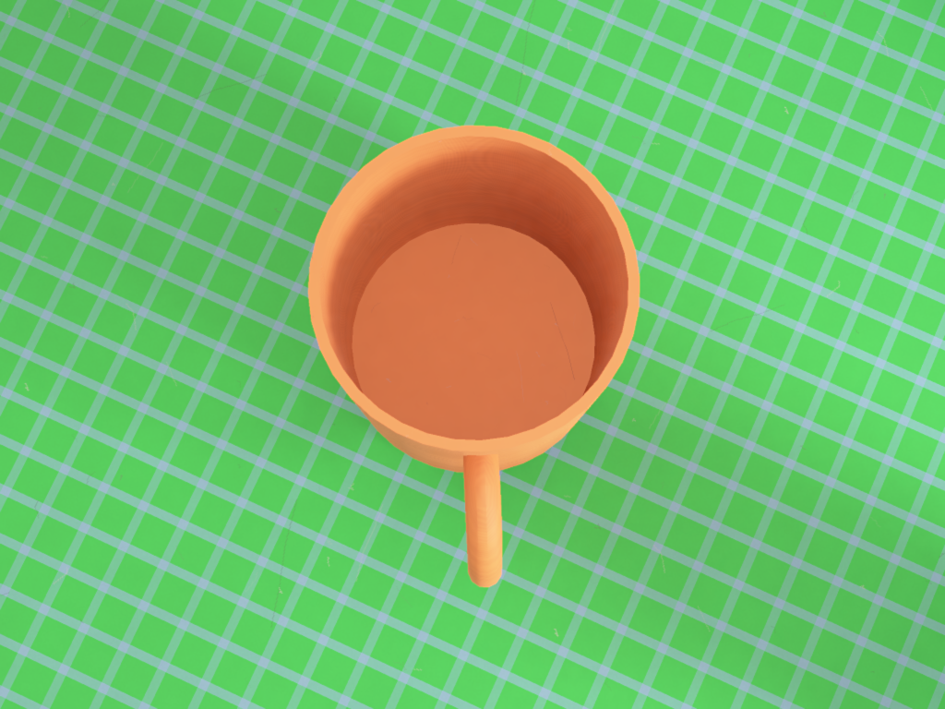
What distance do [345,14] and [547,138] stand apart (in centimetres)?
8.5

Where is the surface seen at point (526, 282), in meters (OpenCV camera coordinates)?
(0.019, -0.025, 0.475)

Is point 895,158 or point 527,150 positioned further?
point 895,158

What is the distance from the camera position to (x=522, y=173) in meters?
0.404

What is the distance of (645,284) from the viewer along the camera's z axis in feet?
1.573

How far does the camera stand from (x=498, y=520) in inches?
14.95

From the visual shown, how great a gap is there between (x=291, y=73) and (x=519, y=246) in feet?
0.335

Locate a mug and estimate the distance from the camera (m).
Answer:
(474, 305), 0.474 m

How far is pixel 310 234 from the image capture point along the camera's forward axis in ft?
1.581

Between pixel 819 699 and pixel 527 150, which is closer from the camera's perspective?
pixel 527 150

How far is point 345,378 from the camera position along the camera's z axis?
368mm

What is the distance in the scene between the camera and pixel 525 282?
475 mm

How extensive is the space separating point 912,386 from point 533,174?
0.164 m

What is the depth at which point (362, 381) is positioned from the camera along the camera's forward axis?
47.1 cm

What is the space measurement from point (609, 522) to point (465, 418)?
0.197 ft

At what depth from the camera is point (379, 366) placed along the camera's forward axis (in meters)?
0.471

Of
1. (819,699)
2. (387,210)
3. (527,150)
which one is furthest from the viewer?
(819,699)

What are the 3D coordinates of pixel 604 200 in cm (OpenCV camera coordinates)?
(3.6, -4.2, 37.4)
